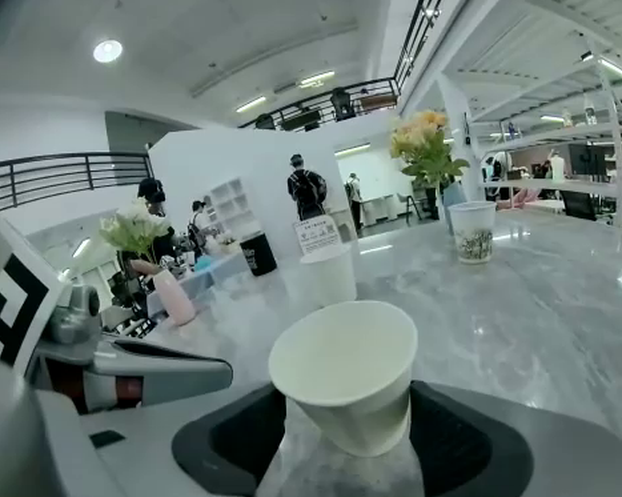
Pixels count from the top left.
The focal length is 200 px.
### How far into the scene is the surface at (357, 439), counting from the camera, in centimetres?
It's roughly 6.6 centimetres from the lens.

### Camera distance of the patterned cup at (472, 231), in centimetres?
It's roughly 23.4 centimetres from the lens.

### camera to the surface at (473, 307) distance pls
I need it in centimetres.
It's roughly 16.3 centimetres from the lens.

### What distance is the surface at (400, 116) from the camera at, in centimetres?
I'd estimate 423.3 centimetres.

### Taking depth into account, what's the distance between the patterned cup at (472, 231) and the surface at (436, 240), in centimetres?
Roughly 18.8 centimetres.

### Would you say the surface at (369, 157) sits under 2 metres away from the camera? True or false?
False

